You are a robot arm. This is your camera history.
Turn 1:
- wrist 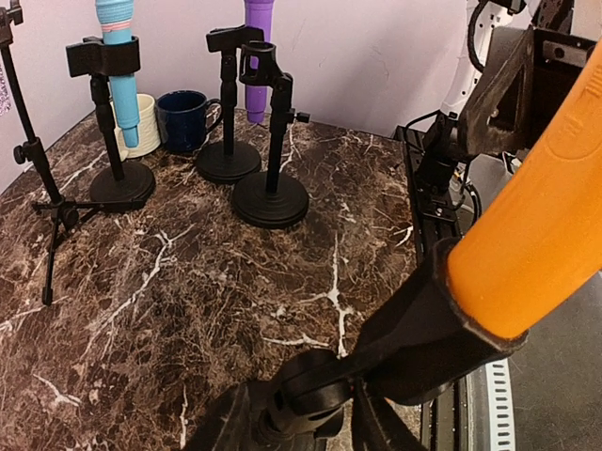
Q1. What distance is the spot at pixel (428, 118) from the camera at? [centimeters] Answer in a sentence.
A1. The spot at pixel (428, 118) appears at a camera distance of 68.3 cm.

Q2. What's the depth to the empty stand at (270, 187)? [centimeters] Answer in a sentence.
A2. The z-distance from the camera to the empty stand at (270, 187) is 45.3 cm.

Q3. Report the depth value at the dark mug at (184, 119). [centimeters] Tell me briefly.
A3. The dark mug at (184, 119) sits 48.7 cm from the camera.

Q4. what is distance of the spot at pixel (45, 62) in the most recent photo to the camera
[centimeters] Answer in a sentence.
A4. The picture puts the spot at pixel (45, 62) in the most recent photo at a depth of 45.7 cm.

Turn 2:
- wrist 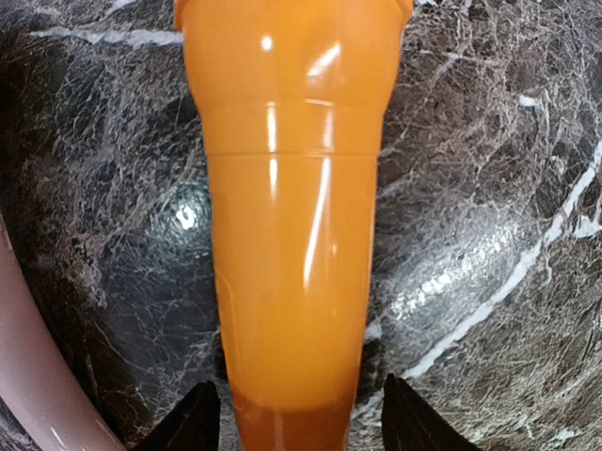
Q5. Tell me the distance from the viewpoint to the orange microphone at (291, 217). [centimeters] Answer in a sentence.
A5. Looking through the camera, the orange microphone at (291, 217) is about 6.5 cm away.

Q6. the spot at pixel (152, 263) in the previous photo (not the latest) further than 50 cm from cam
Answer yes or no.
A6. no

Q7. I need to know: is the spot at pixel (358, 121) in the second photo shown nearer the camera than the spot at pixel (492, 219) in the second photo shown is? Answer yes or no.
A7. yes

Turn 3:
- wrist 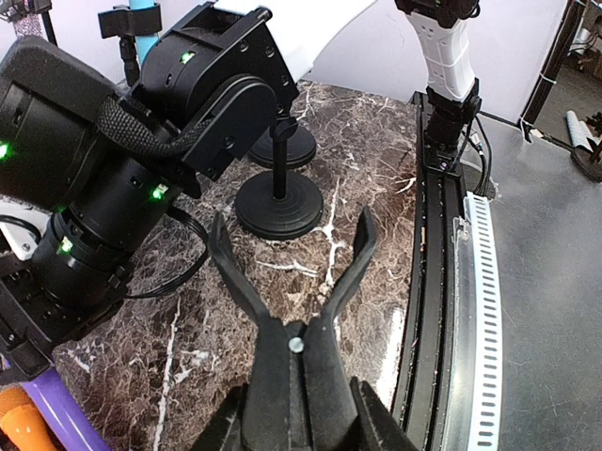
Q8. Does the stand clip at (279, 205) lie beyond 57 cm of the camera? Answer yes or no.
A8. no

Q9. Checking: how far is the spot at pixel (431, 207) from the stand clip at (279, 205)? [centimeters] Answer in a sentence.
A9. The straight-line distance between the spot at pixel (431, 207) and the stand clip at (279, 205) is 22.1 cm.

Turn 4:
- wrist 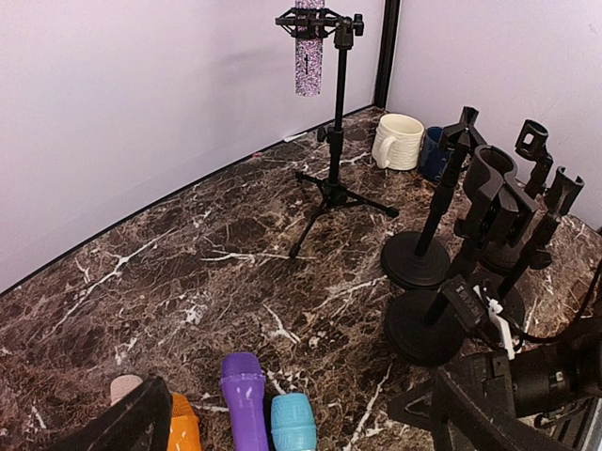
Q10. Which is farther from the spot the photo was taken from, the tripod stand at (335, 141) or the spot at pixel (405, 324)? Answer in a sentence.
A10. Of the tripod stand at (335, 141) and the spot at pixel (405, 324), the one farther from the camera is the tripod stand at (335, 141).

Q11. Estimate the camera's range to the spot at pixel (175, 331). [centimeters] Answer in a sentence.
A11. Seen from the camera, the spot at pixel (175, 331) lies at a depth of 38.0 cm.

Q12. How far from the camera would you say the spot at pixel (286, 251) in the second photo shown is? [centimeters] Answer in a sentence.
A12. The spot at pixel (286, 251) in the second photo shown sits 6.6 cm from the camera.

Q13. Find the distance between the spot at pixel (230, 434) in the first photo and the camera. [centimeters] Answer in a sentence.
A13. Measured from the camera, the spot at pixel (230, 434) in the first photo is 6.3 cm away.

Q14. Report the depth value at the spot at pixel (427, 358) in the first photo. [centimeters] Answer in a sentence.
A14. Measured from the camera, the spot at pixel (427, 358) in the first photo is 7.3 cm away.

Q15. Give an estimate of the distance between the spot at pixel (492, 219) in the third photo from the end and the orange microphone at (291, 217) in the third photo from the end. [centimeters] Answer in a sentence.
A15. Going straight from the spot at pixel (492, 219) in the third photo from the end to the orange microphone at (291, 217) in the third photo from the end covers 6.9 cm.

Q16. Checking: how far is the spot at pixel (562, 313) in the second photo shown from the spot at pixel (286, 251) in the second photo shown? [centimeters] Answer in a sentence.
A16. From the spot at pixel (562, 313) in the second photo shown to the spot at pixel (286, 251) in the second photo shown it is 11.7 cm.

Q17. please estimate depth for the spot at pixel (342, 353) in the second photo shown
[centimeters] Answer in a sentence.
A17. The spot at pixel (342, 353) in the second photo shown lies at roughly 7.4 cm from the camera.

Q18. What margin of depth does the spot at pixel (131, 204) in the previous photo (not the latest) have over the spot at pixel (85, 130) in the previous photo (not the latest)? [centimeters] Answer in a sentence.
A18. How much farther the spot at pixel (131, 204) in the previous photo (not the latest) is than the spot at pixel (85, 130) in the previous photo (not the latest) from the camera: 3.4 cm.

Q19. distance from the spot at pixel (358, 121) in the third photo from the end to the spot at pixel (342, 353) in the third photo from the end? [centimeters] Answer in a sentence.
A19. The spot at pixel (342, 353) in the third photo from the end lies at a distance from the spot at pixel (358, 121) in the third photo from the end of about 5.4 cm.

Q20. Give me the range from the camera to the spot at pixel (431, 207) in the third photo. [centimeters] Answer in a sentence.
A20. The estimated depth of the spot at pixel (431, 207) in the third photo from the camera is 44.1 cm.

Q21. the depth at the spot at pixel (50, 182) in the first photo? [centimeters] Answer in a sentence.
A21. Relative to the camera, the spot at pixel (50, 182) in the first photo sits at a depth of 31.1 cm.

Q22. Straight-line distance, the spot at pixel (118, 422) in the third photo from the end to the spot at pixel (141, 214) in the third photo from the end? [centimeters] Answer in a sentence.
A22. The actual distance between the spot at pixel (118, 422) in the third photo from the end and the spot at pixel (141, 214) in the third photo from the end is close to 9.6 cm.

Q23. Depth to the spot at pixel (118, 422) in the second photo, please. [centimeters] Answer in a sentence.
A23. The estimated depth of the spot at pixel (118, 422) in the second photo from the camera is 10.9 cm.

